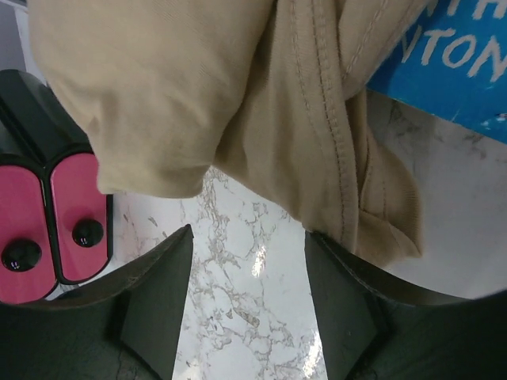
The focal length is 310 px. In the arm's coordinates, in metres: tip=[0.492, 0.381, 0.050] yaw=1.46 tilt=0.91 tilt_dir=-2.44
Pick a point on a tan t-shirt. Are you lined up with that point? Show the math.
Tan t-shirt: pixel (178, 87)
Going straight down, the gripper lands at: (288, 215)
Offset right in the image: about -0.003 m
Offset up in the image: about 0.067 m
Image right, in the arm's axes = (cos(yaw), sin(yaw)) = (cos(1.46), sin(1.46)) = (0.111, 0.994)
Image up, in the arm's axes = (-sin(yaw), cos(yaw)) = (-0.994, 0.111)
Move = offset right * image right + offset up * image up = -0.003 * (0.111, 0.994) + 0.067 * (-0.994, 0.111) = (-0.067, 0.004) m
Target = tip + move = (0.492, 0.381) + (-0.067, 0.004) = (0.425, 0.385) m
Distance to move = sqrt((-0.067)^2 + 0.004^2) = 0.067 m
Lined up (within 0.02 m)? 0.067 >= 0.02, so no
